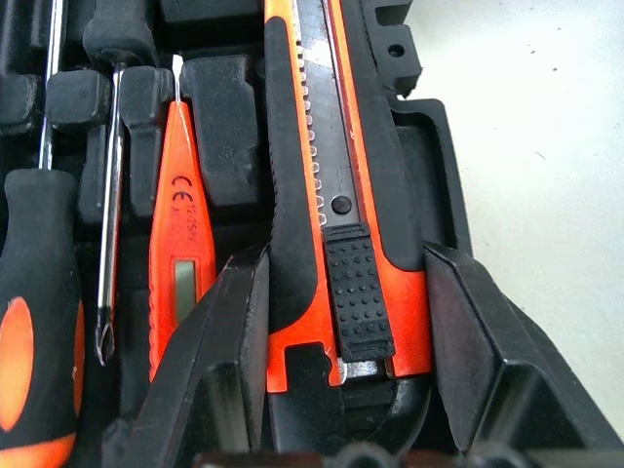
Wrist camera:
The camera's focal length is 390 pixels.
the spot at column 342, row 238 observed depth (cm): 9.8
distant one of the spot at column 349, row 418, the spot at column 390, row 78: spot at column 390, row 78
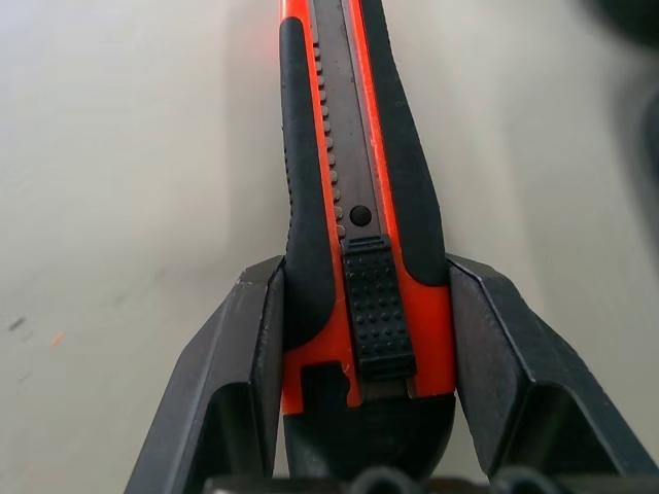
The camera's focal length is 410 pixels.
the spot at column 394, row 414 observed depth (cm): 8.2
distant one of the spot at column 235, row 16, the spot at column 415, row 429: spot at column 235, row 16
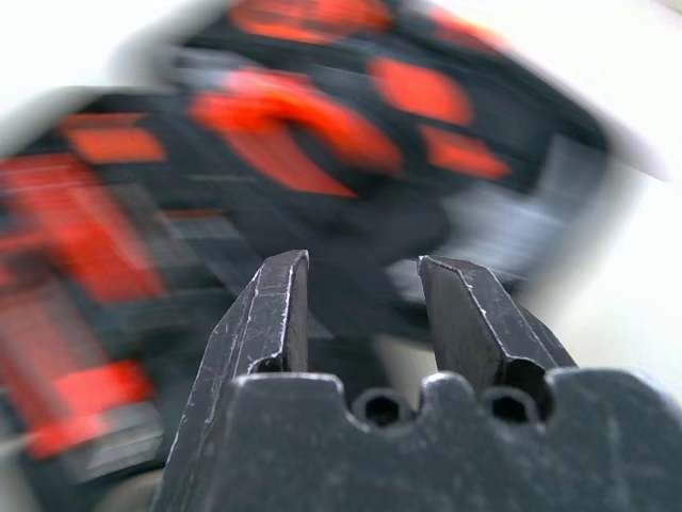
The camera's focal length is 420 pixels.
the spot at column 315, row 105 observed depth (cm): 20.6
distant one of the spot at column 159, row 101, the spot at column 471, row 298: spot at column 159, row 101
